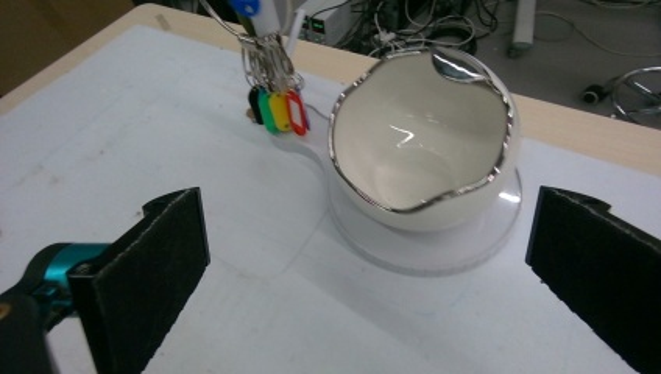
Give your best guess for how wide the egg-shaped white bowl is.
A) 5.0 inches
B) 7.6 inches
A
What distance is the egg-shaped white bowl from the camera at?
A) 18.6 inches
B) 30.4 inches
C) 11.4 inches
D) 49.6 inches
C
